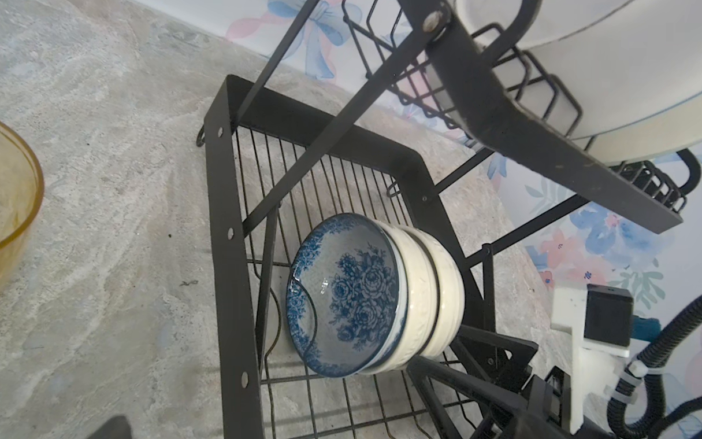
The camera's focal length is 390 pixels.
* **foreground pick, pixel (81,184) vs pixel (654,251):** Pixel (81,184).
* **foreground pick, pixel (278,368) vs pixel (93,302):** Pixel (93,302).
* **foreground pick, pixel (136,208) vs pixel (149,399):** Pixel (149,399).
